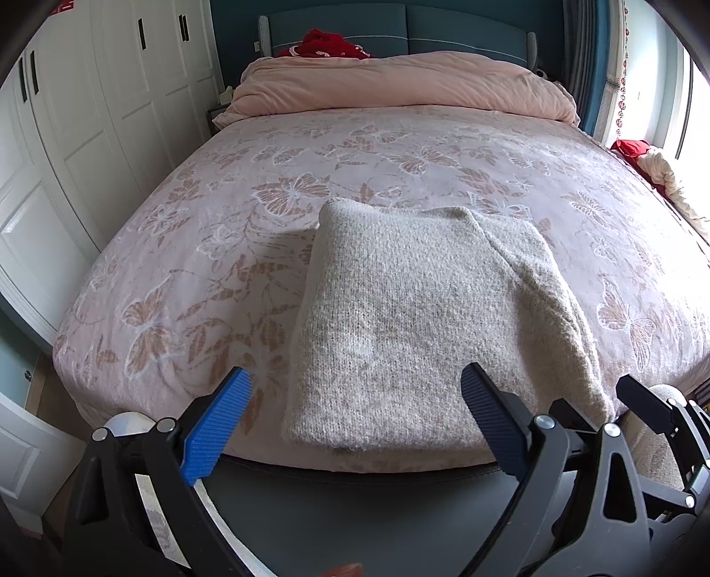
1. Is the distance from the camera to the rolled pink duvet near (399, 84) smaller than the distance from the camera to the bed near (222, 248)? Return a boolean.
False
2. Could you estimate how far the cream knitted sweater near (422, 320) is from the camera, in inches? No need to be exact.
Maybe 7 in.
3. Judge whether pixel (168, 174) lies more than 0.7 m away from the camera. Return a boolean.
True
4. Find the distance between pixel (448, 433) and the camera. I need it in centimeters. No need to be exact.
The depth is 15 cm.
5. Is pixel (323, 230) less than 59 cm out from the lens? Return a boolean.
True
